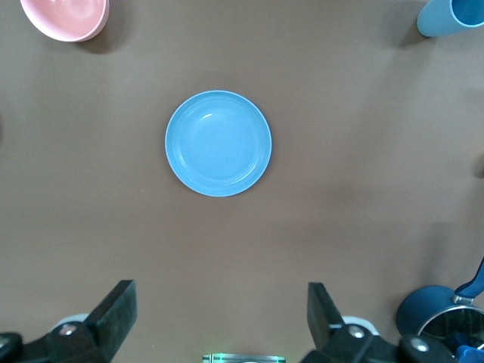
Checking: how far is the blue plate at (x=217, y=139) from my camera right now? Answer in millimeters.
560 mm
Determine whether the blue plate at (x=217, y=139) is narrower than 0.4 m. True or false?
True
